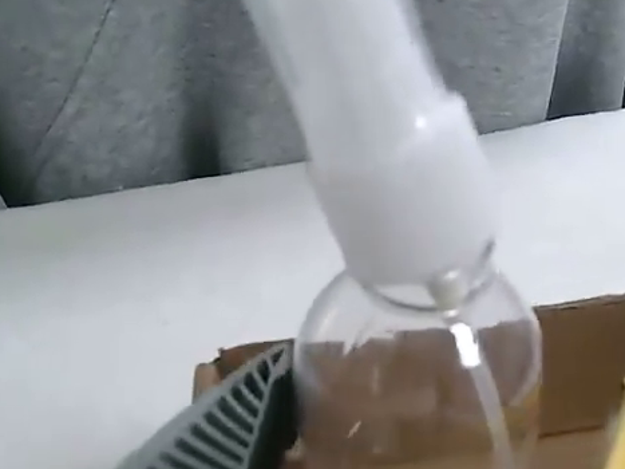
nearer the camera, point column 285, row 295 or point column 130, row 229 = Point column 285, row 295.
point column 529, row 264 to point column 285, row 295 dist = 4.1 inches.
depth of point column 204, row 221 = 11.4 inches.
